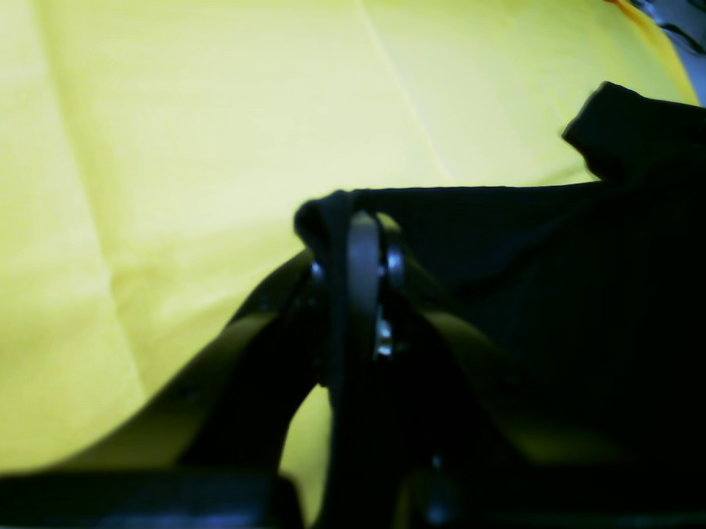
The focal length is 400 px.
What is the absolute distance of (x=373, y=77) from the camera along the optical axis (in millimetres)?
306

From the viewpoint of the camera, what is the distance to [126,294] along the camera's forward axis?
0.576 feet

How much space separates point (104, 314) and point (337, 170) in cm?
15.3

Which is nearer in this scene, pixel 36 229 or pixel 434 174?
pixel 36 229

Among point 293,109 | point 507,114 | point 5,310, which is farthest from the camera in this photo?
point 507,114

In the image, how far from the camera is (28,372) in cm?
15.0

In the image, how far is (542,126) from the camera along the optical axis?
0.395m

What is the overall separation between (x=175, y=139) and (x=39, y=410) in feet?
0.459

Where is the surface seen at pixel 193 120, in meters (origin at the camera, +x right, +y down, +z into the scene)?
(-0.089, -0.080, 0.222)

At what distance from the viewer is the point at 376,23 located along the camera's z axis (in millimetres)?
334

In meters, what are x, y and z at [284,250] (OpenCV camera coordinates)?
(-0.037, -0.007, 0.218)

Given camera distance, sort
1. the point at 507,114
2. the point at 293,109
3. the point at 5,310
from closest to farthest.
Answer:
the point at 5,310 → the point at 293,109 → the point at 507,114

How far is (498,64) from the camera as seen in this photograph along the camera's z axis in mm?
404

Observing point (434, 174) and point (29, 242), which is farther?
point (434, 174)

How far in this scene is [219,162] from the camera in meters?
0.220

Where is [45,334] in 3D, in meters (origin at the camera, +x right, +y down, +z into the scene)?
(-0.122, 0.028, 0.156)

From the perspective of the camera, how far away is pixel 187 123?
22.0 cm

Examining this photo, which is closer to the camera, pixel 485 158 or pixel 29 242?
pixel 29 242

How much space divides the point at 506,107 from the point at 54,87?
0.350 metres

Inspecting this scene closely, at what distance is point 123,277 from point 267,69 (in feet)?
0.537

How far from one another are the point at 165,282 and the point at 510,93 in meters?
0.364

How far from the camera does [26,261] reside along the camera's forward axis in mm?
163

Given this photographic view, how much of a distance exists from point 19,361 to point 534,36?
0.555 metres
